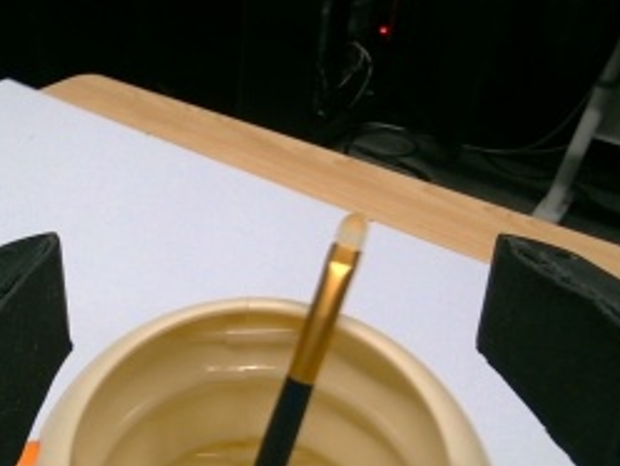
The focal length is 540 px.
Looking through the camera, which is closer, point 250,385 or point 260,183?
point 250,385

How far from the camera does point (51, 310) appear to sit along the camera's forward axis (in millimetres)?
84

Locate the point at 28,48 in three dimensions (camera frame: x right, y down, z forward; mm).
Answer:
(-623, -412, 1127)

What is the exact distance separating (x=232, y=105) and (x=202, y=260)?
118.9 centimetres

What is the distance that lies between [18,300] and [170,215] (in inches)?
10.77

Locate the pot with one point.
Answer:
[260, 442]

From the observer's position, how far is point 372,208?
0.401 metres

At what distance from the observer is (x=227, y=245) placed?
322mm

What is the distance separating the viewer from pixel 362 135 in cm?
189.9

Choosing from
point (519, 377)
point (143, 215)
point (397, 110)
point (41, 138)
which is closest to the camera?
point (519, 377)

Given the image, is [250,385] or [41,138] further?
[41,138]

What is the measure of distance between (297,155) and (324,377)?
314 mm

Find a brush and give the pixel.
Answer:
[297,382]

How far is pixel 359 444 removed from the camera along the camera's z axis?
0.167 metres

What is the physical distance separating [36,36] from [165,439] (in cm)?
123.6

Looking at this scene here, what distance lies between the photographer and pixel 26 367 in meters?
0.075

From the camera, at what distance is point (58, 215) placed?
331 mm

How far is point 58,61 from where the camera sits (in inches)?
47.77

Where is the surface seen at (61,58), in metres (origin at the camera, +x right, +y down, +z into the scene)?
(-0.588, -0.415, 1.215)
